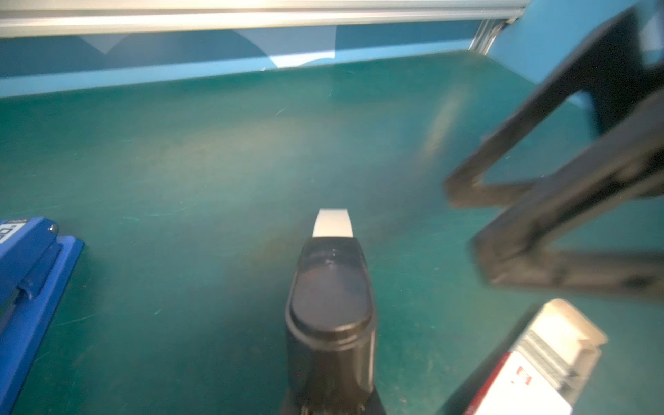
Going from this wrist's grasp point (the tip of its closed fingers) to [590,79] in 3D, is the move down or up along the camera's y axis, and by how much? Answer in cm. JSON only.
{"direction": "up", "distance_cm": 10.0}

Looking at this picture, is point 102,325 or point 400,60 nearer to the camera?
point 102,325

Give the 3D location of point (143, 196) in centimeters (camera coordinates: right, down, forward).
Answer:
(-16.8, -2.0, 21.3)

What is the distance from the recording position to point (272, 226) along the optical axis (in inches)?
8.21

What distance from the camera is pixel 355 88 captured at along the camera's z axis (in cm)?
37.4

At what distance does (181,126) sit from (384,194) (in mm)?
248

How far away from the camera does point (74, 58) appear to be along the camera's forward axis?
291 millimetres

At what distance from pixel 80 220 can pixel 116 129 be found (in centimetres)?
12.2

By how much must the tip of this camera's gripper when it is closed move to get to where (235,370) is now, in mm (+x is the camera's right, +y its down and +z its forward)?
(-57, 37, 52)

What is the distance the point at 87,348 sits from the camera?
14.4cm

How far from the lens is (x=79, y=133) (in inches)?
9.90

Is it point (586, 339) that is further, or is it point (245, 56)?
point (245, 56)

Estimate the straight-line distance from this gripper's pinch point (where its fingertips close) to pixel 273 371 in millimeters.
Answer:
74

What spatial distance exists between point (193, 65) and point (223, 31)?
65mm

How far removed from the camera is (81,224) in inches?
7.52

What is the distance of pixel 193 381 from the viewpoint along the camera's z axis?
141 mm

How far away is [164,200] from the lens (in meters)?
0.213

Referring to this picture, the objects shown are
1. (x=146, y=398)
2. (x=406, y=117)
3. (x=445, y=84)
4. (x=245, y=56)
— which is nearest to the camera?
(x=146, y=398)

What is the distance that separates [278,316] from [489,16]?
0.618 meters

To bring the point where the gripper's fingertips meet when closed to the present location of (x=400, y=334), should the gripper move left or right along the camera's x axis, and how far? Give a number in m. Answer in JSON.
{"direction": "right", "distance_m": 0.054}

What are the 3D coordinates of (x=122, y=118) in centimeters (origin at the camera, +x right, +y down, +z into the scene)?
(-24.0, -11.2, 27.3)

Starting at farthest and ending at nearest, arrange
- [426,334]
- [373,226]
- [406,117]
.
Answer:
[406,117] > [373,226] > [426,334]

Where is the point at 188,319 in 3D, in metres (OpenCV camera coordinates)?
(-0.095, 0.063, 0.159)

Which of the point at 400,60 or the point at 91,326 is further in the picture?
the point at 400,60

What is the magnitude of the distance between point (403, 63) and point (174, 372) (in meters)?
0.546

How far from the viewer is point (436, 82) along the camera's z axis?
42.1 cm

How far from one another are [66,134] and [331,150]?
28.5 centimetres
